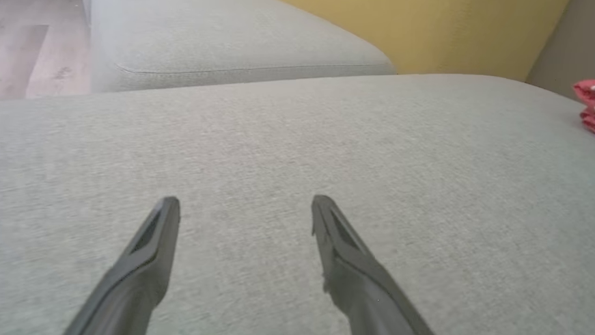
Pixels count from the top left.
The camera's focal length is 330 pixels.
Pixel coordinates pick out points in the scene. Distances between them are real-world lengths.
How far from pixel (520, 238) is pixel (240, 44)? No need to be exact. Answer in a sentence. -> Taking depth into account, pixel (240, 44) and pixel (520, 238) are 0.49 metres apart.
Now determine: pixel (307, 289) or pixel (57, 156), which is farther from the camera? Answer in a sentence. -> Looking at pixel (307, 289) and pixel (57, 156), the one further back is pixel (57, 156).
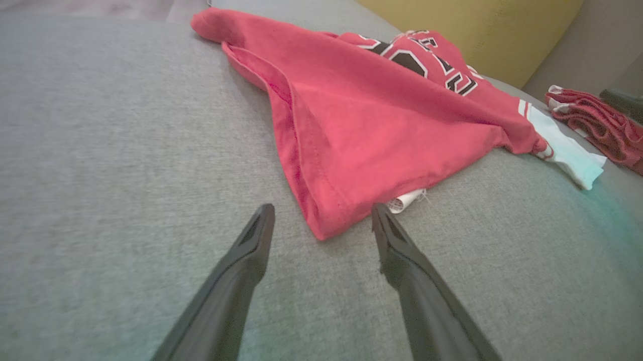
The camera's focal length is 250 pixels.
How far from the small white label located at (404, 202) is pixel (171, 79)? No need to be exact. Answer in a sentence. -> Taking depth into account, pixel (171, 79) and the small white label located at (404, 202) are 0.18 metres apart.
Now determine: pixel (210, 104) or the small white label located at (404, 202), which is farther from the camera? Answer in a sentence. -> Looking at pixel (210, 104) and the small white label located at (404, 202), the one further back is pixel (210, 104).
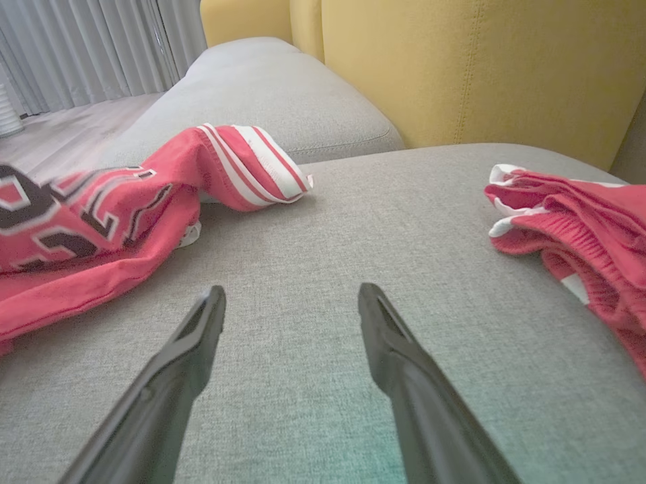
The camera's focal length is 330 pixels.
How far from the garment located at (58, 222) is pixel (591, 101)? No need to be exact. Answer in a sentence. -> Taking depth into account, pixel (591, 101) and the garment located at (58, 222) are 0.65 metres apart.
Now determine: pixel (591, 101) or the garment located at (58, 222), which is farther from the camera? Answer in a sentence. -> Looking at pixel (591, 101) and the garment located at (58, 222), the one further back is pixel (591, 101).
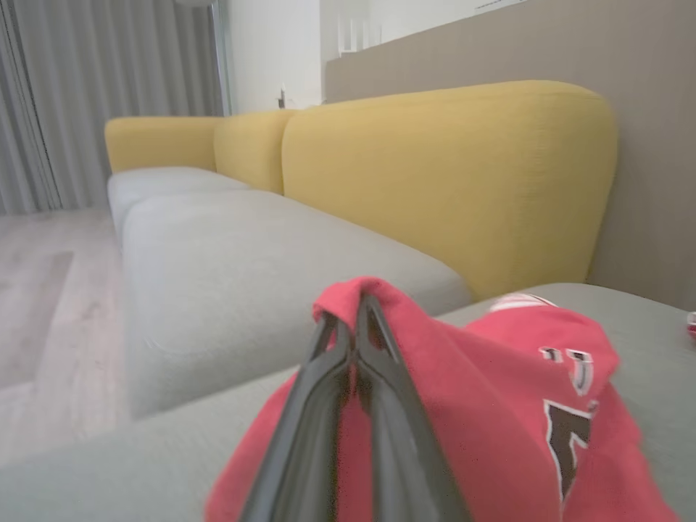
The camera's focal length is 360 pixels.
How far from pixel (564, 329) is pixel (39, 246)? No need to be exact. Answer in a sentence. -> Taking depth into account, pixel (39, 246) and pixel (564, 329) are 2.43 metres apart.
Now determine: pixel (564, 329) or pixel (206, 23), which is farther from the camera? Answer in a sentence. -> Looking at pixel (564, 329) and pixel (206, 23), the one further back is pixel (206, 23).
